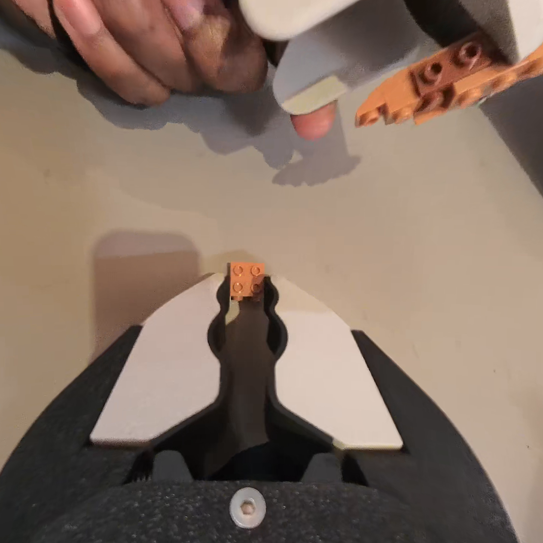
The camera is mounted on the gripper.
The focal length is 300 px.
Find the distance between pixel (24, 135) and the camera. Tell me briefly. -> Depth: 14.1 cm.
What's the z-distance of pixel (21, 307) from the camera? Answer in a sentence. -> Its depth is about 12.5 cm.
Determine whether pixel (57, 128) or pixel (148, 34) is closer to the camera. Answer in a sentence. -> The nearer one is pixel (148, 34).
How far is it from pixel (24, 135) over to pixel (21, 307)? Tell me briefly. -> Somewhere around 8.3 cm.
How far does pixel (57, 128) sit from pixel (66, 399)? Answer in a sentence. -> The distance is about 14.0 cm.
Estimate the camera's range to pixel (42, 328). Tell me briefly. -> Roughly 12.4 cm.
